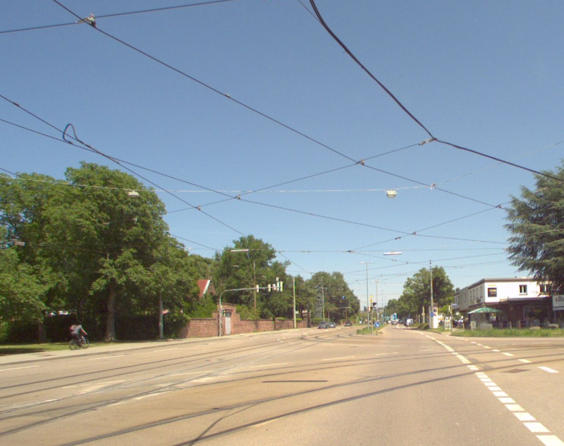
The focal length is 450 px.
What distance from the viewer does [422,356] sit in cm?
1750

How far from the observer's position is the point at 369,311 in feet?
162

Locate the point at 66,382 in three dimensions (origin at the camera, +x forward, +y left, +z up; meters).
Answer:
(14.13, 6.00, -4.59)

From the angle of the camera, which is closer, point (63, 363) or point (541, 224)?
point (63, 363)

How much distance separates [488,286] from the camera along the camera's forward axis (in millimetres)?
56232

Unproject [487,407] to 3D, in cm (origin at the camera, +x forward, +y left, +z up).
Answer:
(668, -347, -304)

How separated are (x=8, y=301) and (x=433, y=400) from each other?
2782 centimetres

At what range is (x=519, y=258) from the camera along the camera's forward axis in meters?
42.6

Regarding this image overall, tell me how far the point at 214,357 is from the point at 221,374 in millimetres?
8633

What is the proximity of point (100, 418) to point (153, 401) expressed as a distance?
1418 mm

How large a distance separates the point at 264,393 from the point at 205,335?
141 feet

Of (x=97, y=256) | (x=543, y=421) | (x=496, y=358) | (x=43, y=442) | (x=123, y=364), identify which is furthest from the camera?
(x=97, y=256)

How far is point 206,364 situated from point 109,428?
11061 millimetres

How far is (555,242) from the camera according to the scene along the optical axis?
129ft

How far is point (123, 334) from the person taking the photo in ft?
148

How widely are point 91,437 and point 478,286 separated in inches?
2472

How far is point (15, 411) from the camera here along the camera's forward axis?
30.9 ft

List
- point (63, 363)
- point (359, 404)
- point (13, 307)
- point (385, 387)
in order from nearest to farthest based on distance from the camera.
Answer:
point (359, 404)
point (385, 387)
point (63, 363)
point (13, 307)

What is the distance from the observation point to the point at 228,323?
58201 millimetres

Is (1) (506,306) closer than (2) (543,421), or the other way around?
(2) (543,421)

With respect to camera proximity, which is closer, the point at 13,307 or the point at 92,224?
the point at 13,307

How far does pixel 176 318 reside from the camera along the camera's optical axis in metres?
44.9

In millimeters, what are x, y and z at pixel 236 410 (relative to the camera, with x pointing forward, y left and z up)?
(7838, 782, -3237)
